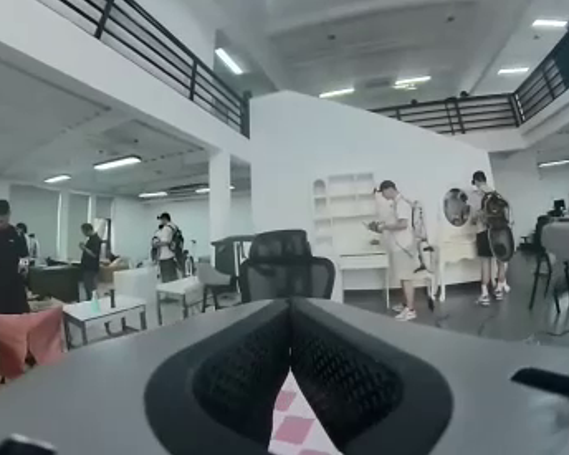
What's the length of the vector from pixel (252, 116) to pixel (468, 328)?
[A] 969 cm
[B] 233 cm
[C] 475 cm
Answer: [C]
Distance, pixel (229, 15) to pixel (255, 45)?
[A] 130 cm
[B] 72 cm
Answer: [A]
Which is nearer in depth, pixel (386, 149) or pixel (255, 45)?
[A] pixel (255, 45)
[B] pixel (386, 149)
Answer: [B]
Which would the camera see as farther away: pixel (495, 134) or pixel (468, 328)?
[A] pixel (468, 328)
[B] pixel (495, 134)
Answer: [B]
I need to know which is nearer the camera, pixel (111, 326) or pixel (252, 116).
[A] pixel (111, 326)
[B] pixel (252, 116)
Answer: [A]
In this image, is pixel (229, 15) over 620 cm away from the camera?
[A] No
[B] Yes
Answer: [A]
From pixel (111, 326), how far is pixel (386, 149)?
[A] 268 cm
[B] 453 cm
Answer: [B]
